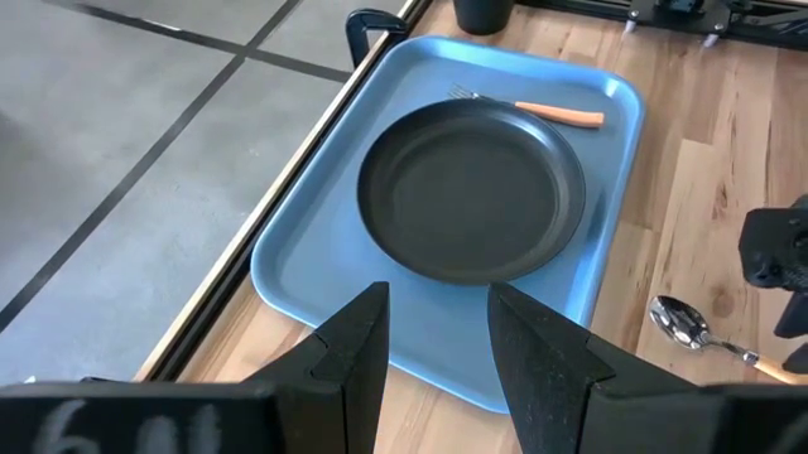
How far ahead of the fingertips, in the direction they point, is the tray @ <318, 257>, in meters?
Approximately 0.339 meters
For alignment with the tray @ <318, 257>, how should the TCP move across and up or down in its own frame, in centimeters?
Left: 11.4 centimeters, down: 13.6 centimeters
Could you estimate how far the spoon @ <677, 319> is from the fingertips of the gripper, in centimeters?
Approximately 38.6 centimeters
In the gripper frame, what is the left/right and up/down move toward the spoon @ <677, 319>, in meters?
Right: 0.252 meters, down: 0.160 meters
